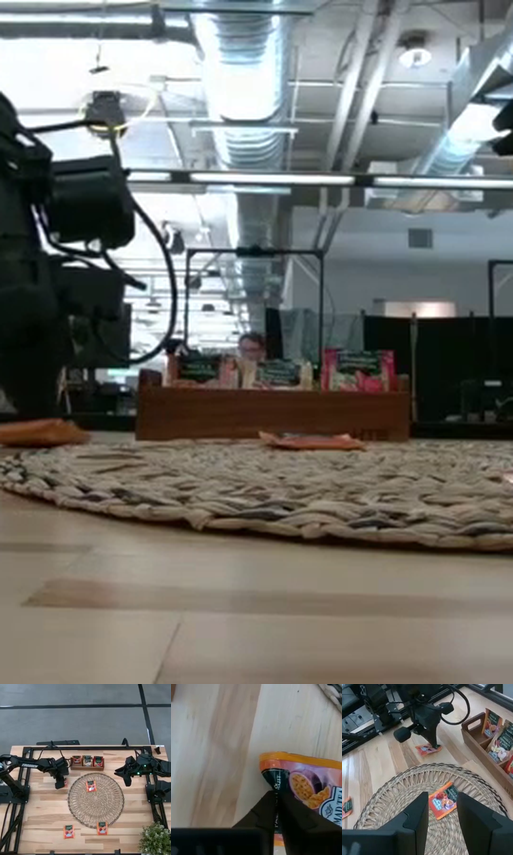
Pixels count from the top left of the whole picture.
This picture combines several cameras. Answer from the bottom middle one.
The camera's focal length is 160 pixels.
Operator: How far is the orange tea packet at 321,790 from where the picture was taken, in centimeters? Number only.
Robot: 9.2
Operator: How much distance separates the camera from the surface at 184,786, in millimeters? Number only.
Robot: 93
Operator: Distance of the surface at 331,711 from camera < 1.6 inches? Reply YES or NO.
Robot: NO.
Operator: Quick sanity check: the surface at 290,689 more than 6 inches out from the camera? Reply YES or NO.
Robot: NO.
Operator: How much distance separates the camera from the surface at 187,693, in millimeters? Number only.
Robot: 89
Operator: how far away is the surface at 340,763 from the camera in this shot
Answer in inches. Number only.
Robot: 3.6
